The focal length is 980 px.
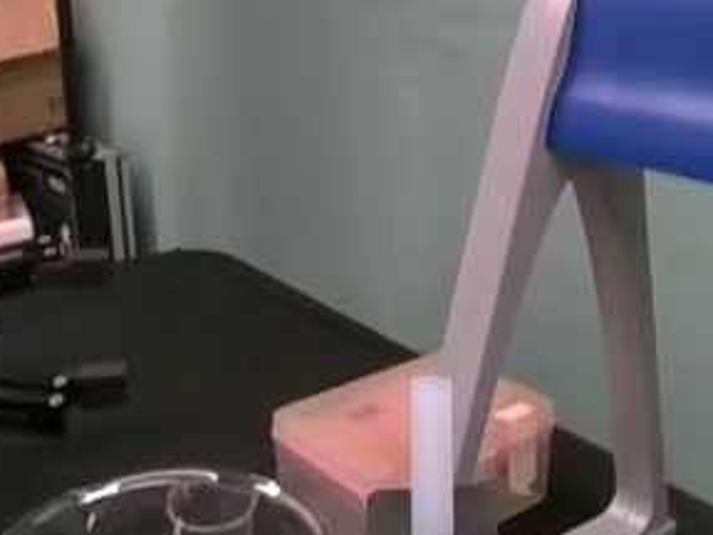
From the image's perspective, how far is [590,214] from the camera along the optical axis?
39.4cm

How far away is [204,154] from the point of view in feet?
4.93

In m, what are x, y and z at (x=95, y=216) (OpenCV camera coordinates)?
(-0.445, -0.088, 1.668)

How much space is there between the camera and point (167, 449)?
0.56 metres

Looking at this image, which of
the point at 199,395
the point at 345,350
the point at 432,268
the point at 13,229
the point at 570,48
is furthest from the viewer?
the point at 13,229

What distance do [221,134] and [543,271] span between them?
0.65m

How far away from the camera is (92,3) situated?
69.03 inches

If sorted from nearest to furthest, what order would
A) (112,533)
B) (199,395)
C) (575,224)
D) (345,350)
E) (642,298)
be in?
(112,533), (642,298), (199,395), (345,350), (575,224)

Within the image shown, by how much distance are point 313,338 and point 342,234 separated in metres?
0.53

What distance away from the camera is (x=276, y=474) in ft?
1.75

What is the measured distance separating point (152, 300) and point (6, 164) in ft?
3.90

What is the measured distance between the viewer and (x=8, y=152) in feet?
5.96

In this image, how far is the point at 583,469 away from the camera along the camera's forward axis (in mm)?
528

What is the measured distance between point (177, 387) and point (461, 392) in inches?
12.43

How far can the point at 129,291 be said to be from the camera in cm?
79.3

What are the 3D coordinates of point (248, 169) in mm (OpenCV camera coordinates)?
(-154, -142, 1396)

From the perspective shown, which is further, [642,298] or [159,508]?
[642,298]

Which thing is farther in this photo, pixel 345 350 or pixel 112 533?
pixel 345 350

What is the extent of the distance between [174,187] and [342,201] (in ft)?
1.68

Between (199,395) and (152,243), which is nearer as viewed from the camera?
(199,395)

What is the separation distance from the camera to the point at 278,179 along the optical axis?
1333mm

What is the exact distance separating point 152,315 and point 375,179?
453 mm

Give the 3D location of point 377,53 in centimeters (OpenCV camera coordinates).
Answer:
(2.4, -24.1, 107.9)
